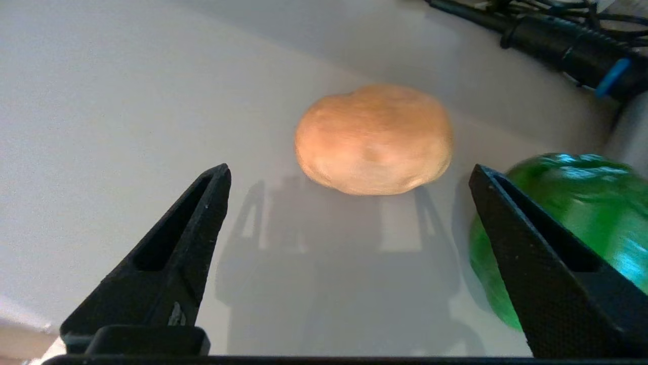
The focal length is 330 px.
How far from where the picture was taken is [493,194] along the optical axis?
4.26 inches

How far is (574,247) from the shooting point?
0.084 m

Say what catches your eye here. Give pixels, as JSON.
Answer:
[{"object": "counter", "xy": [126, 101]}, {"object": "pepper", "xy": [567, 213]}]

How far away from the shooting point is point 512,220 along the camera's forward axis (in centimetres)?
9.8
